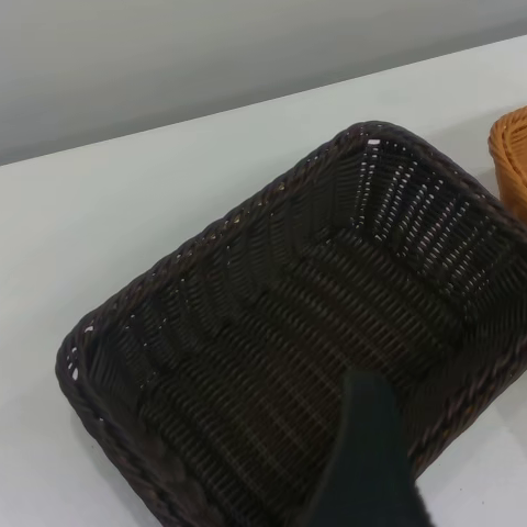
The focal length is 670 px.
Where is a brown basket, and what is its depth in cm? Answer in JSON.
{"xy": [374, 260], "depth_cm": 55.0}
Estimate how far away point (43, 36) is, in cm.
60.0
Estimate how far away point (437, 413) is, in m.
0.411
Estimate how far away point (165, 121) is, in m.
0.744
